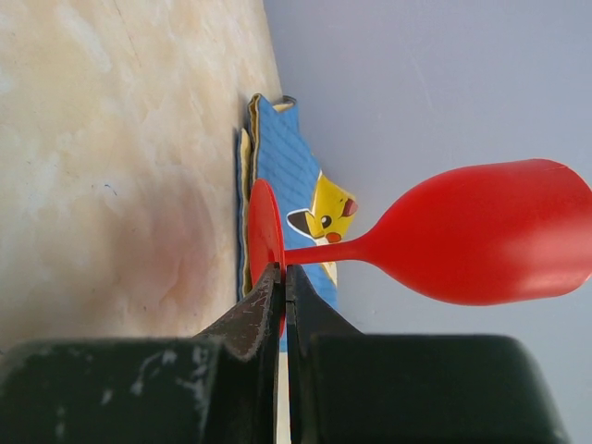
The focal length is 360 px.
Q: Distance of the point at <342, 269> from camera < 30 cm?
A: No
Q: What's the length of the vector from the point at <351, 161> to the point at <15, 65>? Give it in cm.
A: The distance is about 40.3 cm.
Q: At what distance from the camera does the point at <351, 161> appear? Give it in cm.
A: It's 47.8 cm away.
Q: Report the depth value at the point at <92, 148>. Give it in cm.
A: The camera is 13.3 cm from the point at <92, 148>.
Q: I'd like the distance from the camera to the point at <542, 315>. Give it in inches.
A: Approximately 19.3 in.
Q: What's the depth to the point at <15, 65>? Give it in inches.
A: About 4.3 in.
